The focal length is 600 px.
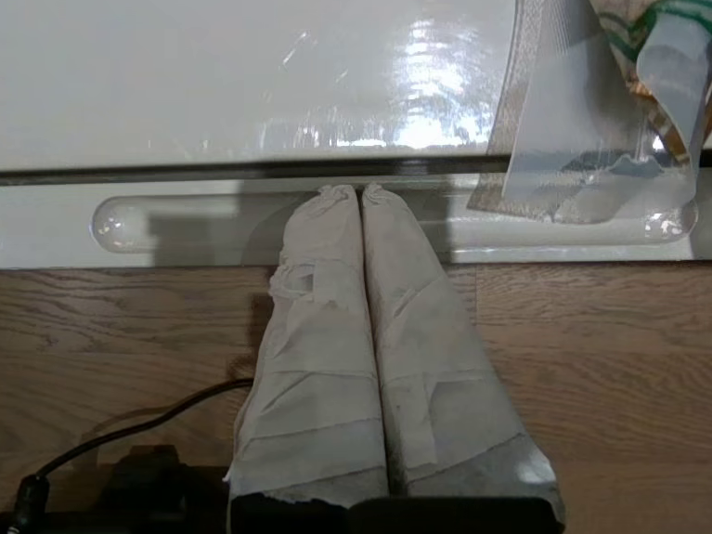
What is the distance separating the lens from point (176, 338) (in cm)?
74.8

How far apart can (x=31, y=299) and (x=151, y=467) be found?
0.272 metres

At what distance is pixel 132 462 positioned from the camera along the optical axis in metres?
0.690

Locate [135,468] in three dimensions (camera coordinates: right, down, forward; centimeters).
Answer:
(-25.3, 23.0, 67.6)

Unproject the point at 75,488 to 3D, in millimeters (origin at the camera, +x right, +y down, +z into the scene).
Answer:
(-358, 282, 746)

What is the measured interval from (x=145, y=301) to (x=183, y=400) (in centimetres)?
13.5

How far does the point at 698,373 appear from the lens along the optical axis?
743mm

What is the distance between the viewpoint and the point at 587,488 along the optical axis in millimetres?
757

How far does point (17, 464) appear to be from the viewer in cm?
76.0

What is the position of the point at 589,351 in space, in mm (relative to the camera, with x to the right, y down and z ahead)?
(275, 100, 742)

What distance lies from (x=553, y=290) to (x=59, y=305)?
0.615 meters

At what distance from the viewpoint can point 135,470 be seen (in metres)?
0.671

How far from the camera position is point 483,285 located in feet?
2.423

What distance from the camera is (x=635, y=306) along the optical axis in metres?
0.737

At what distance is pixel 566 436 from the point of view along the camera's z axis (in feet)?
2.466

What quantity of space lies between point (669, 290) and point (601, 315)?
83mm

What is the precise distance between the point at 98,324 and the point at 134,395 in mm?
101
